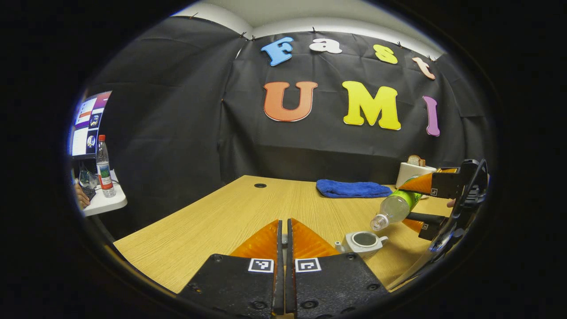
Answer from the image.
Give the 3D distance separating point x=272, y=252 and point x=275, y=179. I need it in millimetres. about 659 millimetres
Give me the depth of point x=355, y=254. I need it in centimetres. about 6.4 centimetres
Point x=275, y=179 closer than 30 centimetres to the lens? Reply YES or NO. NO
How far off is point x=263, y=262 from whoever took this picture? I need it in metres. about 0.064 metres
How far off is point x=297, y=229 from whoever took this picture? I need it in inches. about 4.8 inches
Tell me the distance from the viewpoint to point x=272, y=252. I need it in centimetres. about 8.4 centimetres
